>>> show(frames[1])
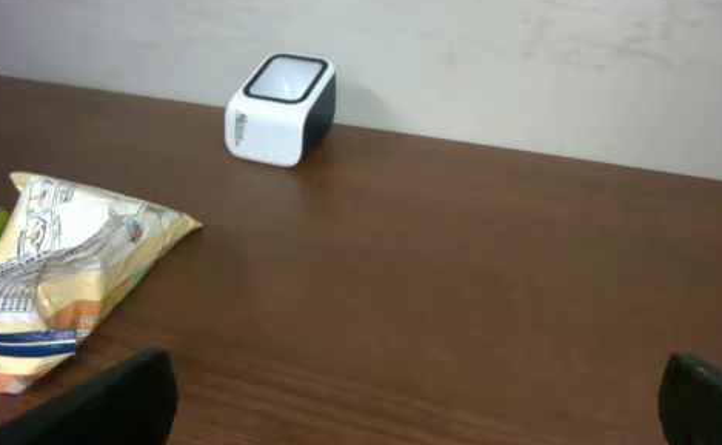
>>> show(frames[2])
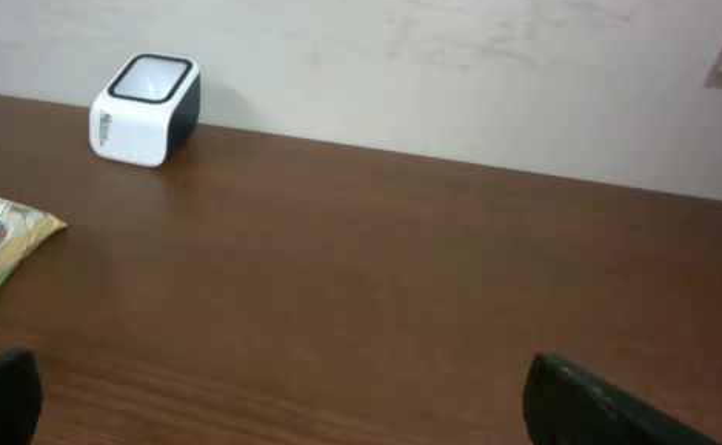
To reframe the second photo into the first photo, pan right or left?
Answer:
left
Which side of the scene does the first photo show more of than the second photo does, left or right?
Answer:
left
